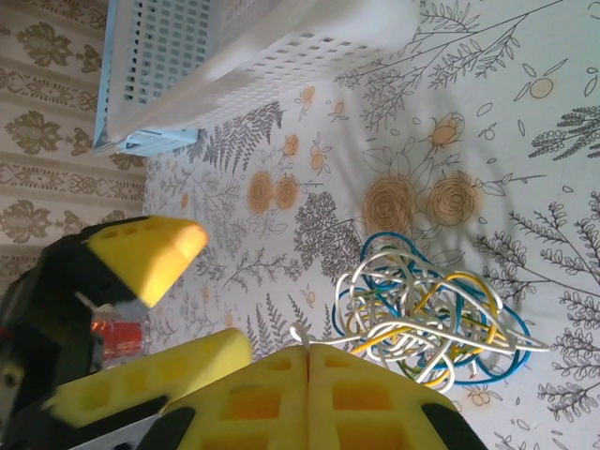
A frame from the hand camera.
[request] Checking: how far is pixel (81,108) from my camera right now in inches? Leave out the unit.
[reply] 24.1
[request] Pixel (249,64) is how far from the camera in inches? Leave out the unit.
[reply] 8.1
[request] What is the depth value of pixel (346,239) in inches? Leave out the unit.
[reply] 9.9
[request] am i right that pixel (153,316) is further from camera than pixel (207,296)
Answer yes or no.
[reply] yes
